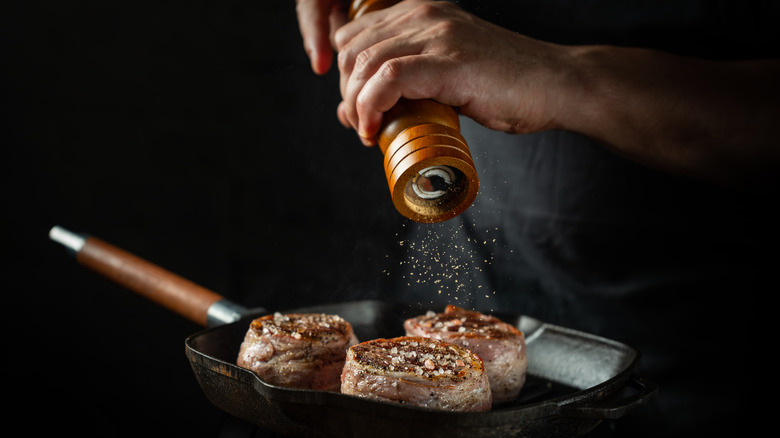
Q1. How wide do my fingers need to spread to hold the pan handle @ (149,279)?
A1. 2.1cm

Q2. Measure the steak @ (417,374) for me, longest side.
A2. 6.9cm

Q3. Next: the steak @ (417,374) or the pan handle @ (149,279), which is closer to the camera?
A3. The steak

